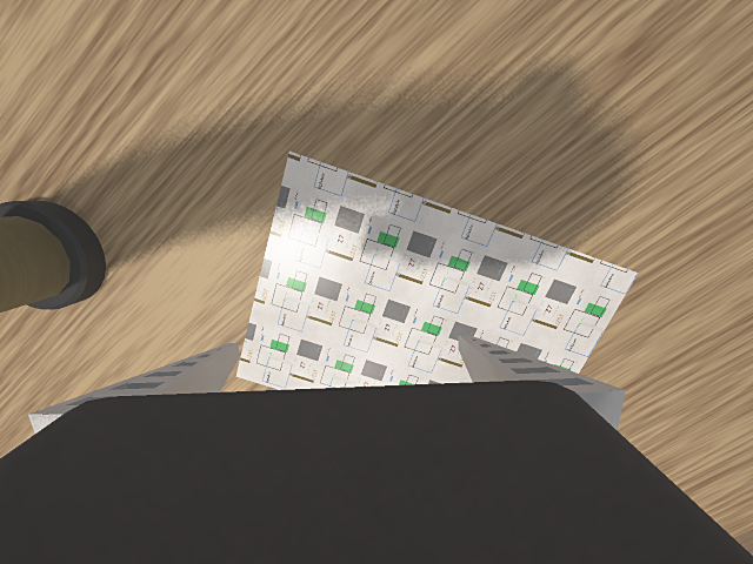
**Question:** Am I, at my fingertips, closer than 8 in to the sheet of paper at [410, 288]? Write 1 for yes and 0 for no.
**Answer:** 1

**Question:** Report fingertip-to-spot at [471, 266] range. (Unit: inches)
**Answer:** 6.2 in

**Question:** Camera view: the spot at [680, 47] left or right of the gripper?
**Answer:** right

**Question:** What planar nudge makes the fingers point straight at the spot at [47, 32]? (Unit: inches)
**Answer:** left by 8.7 in / up by 7.1 in

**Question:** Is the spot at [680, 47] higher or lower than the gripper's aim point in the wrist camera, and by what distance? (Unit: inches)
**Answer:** up by 6.4 in

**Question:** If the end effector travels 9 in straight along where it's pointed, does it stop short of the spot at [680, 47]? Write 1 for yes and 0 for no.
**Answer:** 0

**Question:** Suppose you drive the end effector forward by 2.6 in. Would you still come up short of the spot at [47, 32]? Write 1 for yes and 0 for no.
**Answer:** 1

